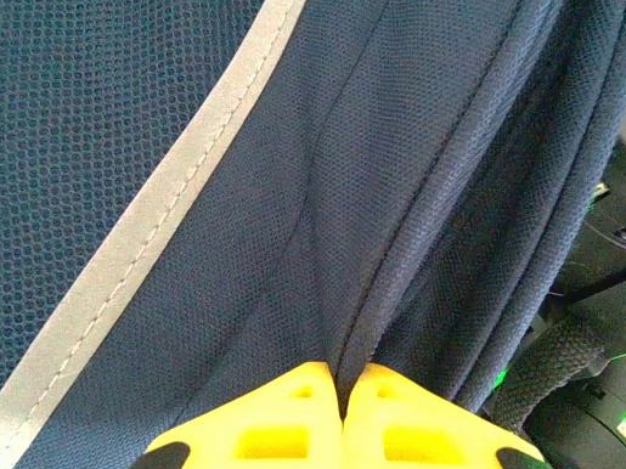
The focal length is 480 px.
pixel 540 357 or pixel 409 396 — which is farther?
pixel 540 357

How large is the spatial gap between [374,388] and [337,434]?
16 millimetres

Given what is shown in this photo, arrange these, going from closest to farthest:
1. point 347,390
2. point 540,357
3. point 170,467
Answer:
point 170,467
point 347,390
point 540,357

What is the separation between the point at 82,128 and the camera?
0.385ft

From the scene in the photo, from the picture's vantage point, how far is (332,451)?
0.062 metres

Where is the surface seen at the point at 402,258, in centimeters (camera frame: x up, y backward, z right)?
(-0.4, -8.2, 1.6)

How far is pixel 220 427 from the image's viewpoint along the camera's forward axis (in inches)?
2.69

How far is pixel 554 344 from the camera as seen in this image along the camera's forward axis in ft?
0.434

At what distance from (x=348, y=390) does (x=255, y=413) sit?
17 millimetres

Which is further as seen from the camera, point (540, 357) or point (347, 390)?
point (540, 357)

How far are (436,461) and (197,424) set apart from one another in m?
0.036

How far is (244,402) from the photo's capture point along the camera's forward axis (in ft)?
0.247

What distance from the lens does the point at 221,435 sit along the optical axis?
0.066 m

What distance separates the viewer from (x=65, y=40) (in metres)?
0.120

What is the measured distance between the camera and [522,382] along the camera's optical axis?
12.9 cm

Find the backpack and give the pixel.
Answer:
(438, 141)

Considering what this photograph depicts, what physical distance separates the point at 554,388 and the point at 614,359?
23mm

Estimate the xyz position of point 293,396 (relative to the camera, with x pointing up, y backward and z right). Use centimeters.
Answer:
(-2.7, -7.9, -0.3)
